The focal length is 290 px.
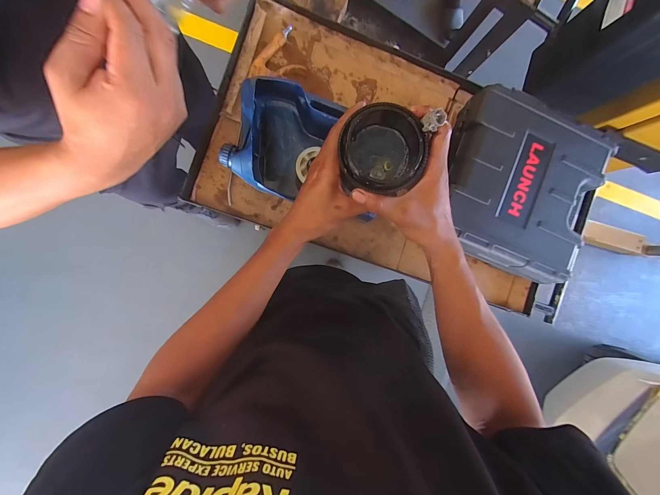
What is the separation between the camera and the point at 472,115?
0.567 m

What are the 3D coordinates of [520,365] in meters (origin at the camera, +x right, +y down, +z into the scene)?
(0.234, 0.145, 0.353)

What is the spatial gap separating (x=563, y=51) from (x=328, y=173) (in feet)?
2.683

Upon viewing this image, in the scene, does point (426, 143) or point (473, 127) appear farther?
point (473, 127)

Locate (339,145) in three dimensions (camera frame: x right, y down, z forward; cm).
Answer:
(1.0, -11.7, 32.9)

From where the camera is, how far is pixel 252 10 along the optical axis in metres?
0.601

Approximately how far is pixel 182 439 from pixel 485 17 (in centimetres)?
155.9

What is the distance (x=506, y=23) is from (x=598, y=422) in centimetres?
153.9

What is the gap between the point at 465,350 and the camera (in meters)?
0.366

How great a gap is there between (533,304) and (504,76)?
1.272m

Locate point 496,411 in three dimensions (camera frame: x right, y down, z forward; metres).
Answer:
(0.200, 0.196, 0.344)

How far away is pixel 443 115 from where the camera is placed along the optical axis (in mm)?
311

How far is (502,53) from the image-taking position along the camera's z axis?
1.365 m

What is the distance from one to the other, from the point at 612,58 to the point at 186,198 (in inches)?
38.73

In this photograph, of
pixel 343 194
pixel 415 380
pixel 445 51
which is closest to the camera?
pixel 415 380

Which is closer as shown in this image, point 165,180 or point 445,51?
point 165,180

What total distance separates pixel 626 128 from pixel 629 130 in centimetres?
1.0

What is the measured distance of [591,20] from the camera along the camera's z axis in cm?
65.9

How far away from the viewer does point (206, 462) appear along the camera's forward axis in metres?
0.204

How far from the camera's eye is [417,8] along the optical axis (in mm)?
1581

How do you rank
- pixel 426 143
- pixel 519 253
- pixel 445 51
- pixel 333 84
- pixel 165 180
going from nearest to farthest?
pixel 426 143 → pixel 519 253 → pixel 333 84 → pixel 165 180 → pixel 445 51

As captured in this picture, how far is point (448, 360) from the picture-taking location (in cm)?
38.9

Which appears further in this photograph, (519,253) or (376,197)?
(519,253)
